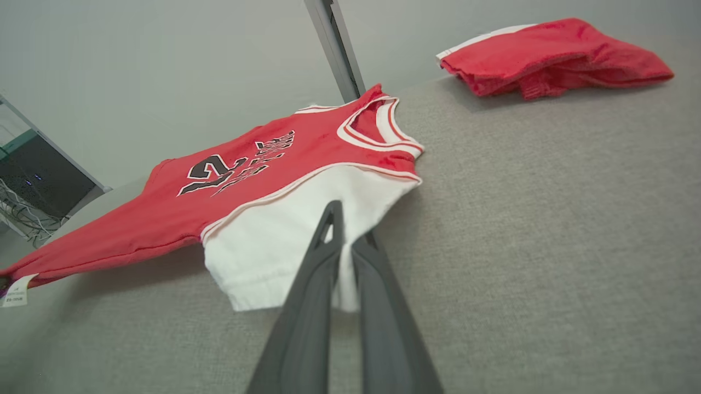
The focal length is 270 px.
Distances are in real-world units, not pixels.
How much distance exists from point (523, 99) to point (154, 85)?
85.8 centimetres

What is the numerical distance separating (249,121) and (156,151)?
1.187ft

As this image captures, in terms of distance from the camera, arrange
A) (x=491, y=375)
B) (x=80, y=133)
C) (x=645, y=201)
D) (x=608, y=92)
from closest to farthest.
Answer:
(x=491, y=375) < (x=645, y=201) < (x=608, y=92) < (x=80, y=133)

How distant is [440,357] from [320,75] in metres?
0.671

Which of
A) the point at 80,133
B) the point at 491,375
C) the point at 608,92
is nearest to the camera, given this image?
the point at 491,375

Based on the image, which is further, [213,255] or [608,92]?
[608,92]

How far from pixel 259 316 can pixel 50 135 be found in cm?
117.7

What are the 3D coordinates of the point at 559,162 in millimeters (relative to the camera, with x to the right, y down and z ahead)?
(151, -22, 189)

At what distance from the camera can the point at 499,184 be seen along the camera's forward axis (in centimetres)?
19.3

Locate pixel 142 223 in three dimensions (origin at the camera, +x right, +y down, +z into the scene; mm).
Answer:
(-202, 29, 255)

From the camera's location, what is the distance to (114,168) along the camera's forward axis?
0.919 m

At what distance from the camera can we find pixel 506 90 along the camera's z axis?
0.265 m

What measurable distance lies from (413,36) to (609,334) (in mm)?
641

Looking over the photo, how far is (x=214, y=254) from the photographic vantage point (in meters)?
0.156

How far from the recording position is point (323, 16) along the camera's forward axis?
592mm

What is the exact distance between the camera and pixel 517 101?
258mm

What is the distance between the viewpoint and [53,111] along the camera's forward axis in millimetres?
779

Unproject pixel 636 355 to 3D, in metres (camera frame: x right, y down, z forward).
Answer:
(0.125, 0.071, 0.108)

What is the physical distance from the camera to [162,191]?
0.340 meters

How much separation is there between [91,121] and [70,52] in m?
0.211

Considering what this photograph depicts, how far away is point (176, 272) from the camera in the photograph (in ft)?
0.792

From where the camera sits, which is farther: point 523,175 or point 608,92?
point 608,92
